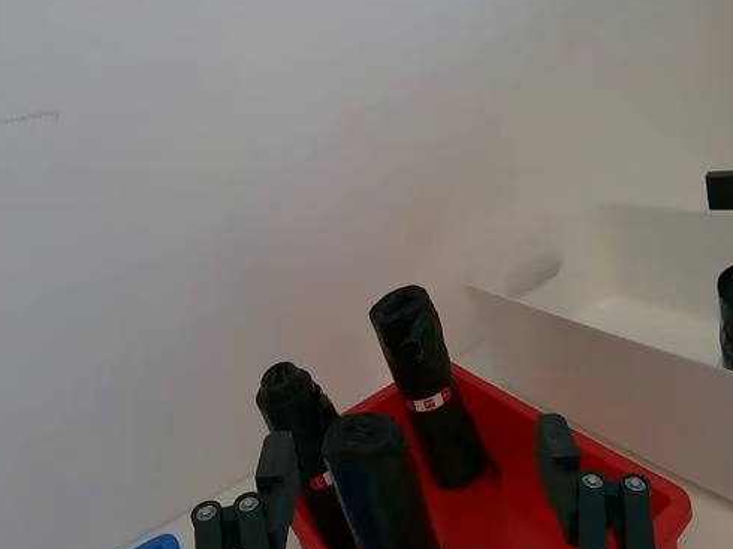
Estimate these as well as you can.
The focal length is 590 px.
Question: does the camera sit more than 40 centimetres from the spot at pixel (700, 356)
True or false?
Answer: True

